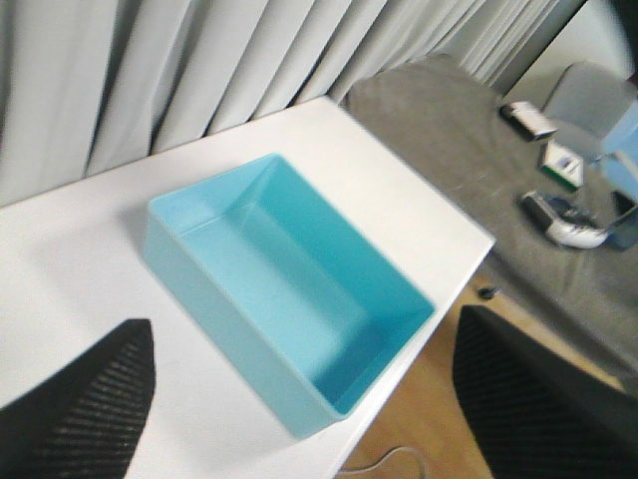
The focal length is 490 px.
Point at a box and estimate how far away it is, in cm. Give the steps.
Position in the image: (311, 313)
Endpoints: (214, 343), (341, 216)
Size in the image = √((341 - 214)² + (343 - 216)²) = 180 px
True size ≈ 24.3 cm
Distance from the camera = focal length · true size / size in the image = 490 · 24.3 / 180 = 66.2 cm
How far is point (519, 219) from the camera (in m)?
1.109
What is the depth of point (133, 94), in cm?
57.3
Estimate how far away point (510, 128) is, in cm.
141.7
